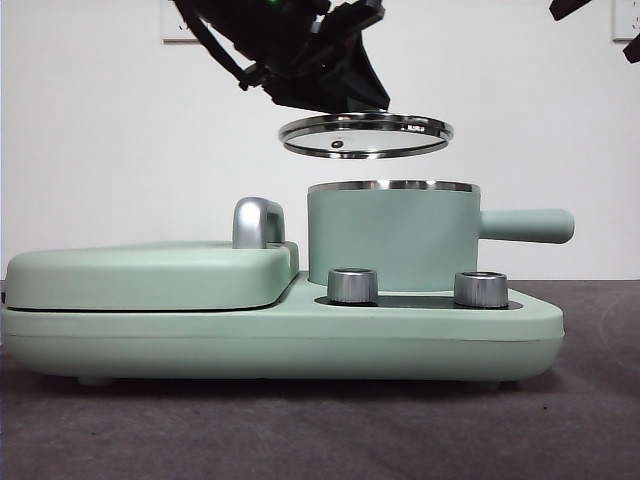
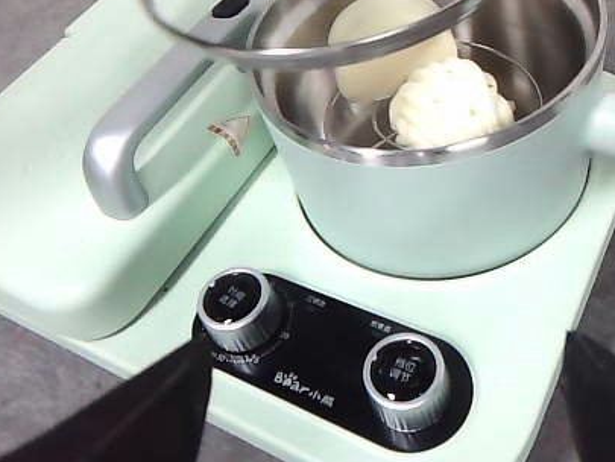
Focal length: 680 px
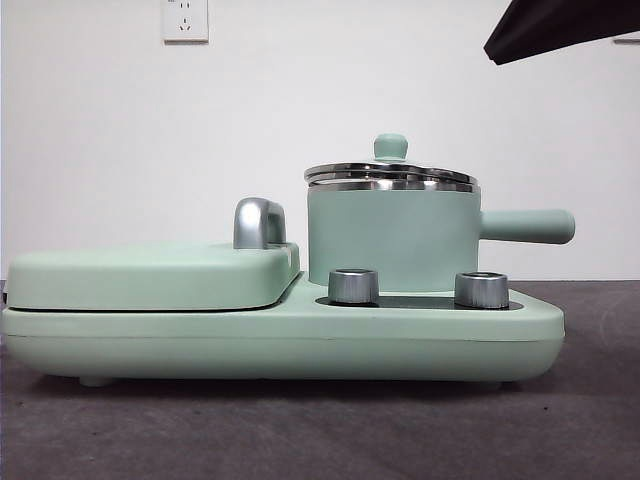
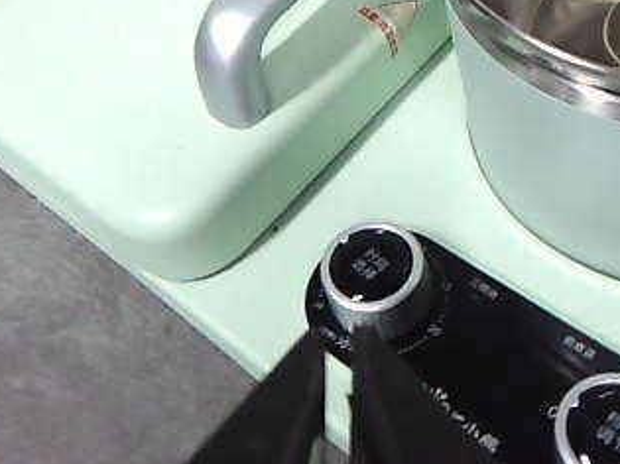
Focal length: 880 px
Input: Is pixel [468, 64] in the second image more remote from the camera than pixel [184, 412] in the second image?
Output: yes
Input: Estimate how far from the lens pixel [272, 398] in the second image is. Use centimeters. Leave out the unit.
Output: 29.9
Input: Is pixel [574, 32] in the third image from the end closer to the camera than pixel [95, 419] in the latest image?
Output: yes
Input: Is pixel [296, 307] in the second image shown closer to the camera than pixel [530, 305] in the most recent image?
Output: no
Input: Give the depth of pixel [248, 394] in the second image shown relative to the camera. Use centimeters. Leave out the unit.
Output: 30.4
